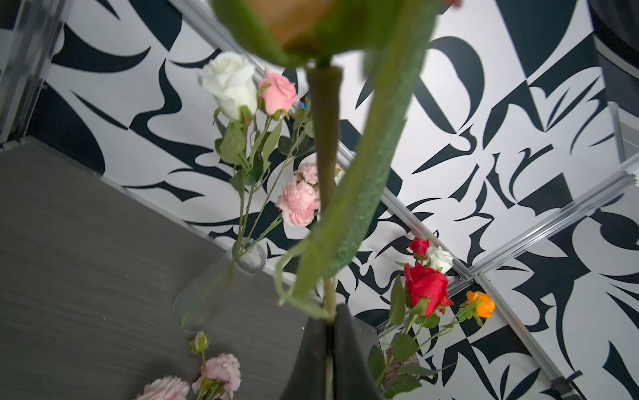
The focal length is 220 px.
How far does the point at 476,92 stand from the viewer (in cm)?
51.0

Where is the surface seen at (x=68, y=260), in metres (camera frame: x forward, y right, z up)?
(0.375, -0.436, -0.109)

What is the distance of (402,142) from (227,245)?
21.93 inches

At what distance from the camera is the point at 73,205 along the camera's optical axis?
428 millimetres

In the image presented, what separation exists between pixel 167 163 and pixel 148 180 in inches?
2.70

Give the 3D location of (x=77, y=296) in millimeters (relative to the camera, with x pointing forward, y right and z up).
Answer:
(356, -399, -156)

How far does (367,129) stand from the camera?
79 millimetres

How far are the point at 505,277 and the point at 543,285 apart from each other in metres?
0.097

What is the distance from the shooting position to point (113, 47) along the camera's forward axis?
0.410 m

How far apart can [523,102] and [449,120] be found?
0.581 ft

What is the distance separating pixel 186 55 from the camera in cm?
42.7

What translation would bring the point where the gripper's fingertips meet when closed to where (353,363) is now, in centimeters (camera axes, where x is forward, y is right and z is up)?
(-3.1, 0.8, 0.6)

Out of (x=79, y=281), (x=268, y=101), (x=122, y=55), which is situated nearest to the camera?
(x=268, y=101)

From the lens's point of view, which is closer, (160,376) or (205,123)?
(160,376)

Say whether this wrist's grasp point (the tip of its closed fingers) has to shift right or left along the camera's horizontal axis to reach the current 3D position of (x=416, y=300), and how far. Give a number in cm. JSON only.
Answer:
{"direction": "right", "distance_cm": 11.3}

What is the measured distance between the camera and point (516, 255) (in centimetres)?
76.5

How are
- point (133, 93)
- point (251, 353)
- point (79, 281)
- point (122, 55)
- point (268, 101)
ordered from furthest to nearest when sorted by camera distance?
point (251, 353) > point (133, 93) > point (122, 55) > point (79, 281) > point (268, 101)

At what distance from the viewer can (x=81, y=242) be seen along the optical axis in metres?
0.402

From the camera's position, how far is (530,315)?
2.161 ft

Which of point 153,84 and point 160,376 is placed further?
point 153,84

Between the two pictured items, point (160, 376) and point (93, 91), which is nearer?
point (160, 376)

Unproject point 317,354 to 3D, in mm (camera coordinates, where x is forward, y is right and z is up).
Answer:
(66, -3, -45)

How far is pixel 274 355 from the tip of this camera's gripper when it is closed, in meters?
0.556

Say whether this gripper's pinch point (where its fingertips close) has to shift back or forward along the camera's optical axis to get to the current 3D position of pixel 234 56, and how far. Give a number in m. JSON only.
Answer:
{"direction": "forward", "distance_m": 0.124}

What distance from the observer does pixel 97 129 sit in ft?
1.562

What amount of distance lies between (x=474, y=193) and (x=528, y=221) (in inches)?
10.04

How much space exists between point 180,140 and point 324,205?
0.539 metres
